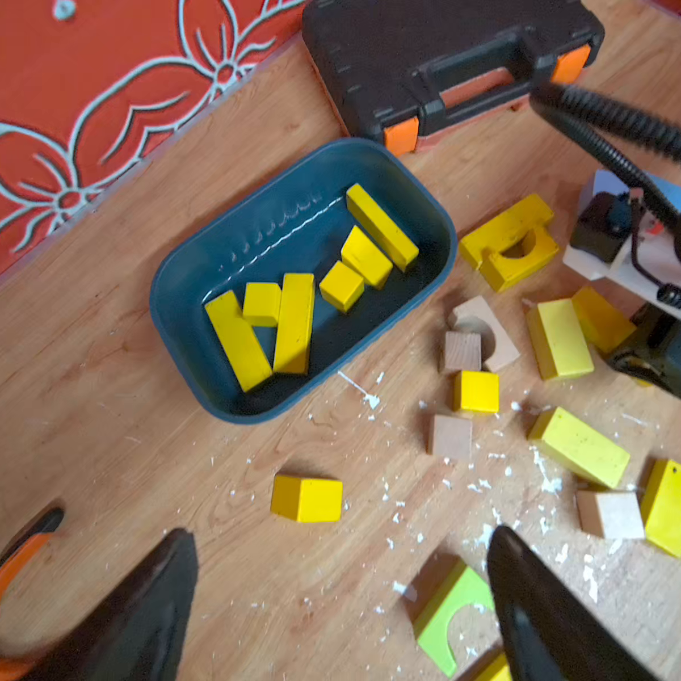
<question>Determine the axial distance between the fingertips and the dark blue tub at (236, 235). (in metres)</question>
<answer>0.293 metres</answer>
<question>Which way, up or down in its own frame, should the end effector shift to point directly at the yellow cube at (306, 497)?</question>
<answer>Down</answer>
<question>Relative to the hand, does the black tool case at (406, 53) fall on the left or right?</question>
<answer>Right</answer>
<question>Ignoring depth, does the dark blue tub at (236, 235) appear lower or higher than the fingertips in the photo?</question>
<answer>Higher</answer>
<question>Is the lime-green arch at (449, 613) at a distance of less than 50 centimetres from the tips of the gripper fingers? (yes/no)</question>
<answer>Yes</answer>
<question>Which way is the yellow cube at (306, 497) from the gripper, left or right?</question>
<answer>Left</answer>
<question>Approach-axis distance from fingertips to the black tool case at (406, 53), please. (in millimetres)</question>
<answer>389 millimetres</answer>
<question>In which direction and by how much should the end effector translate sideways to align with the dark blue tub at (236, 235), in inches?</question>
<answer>Left 3.7 inches</answer>
